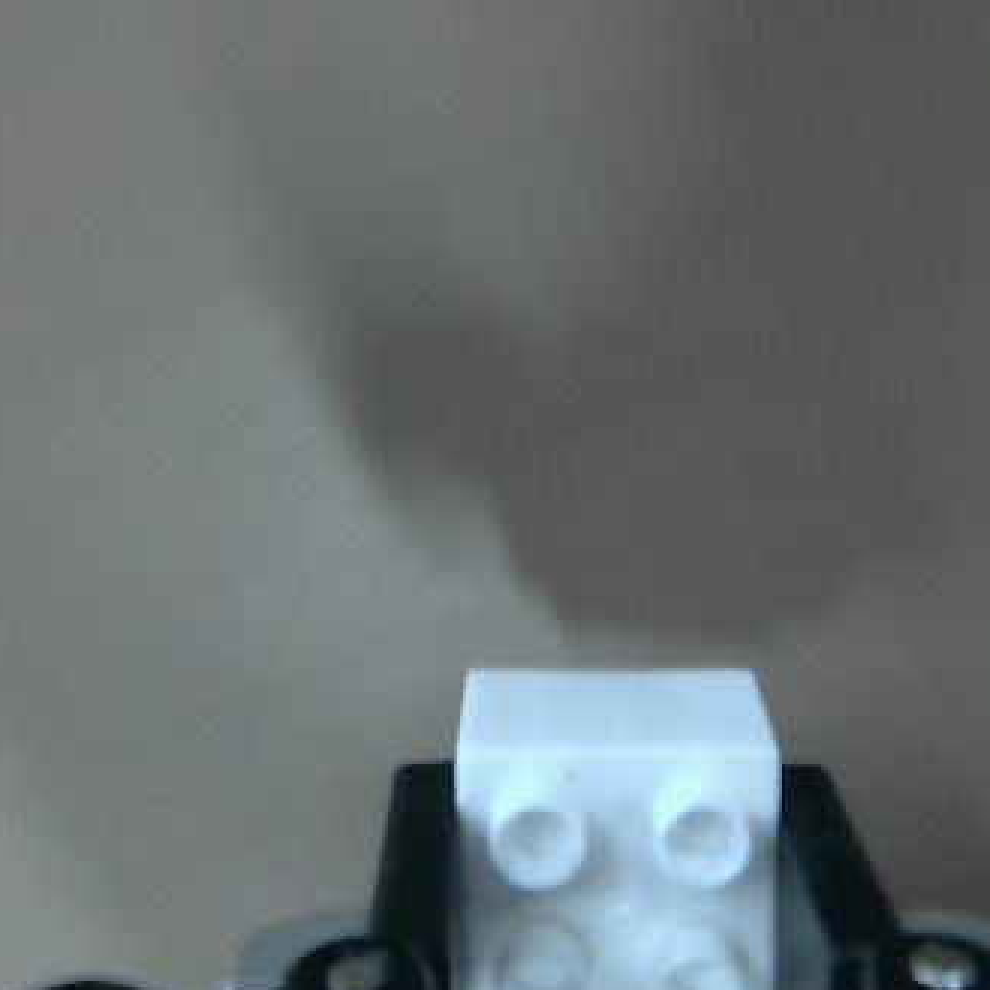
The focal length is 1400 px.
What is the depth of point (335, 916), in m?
0.225
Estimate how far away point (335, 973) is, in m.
0.111
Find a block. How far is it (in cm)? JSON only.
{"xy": [618, 795], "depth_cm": 14.1}
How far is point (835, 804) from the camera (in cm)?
14.6
